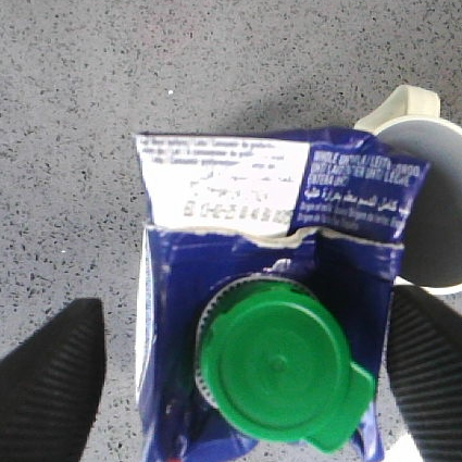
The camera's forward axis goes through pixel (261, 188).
quick one: x, y, z of the cup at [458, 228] from the camera in inches? axes x right, y down, z forward. Answer: (4.0, 0.8, 10.9)
